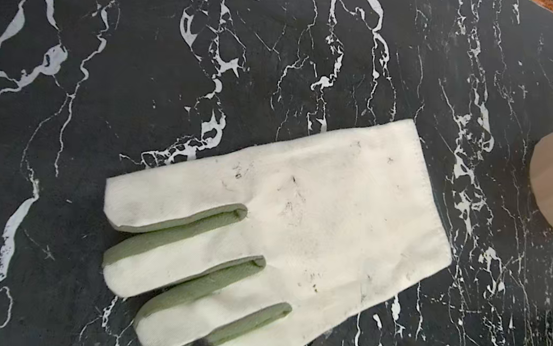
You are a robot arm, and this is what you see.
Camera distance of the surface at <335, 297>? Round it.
27cm
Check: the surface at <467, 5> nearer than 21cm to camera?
no
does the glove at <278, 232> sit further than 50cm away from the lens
no
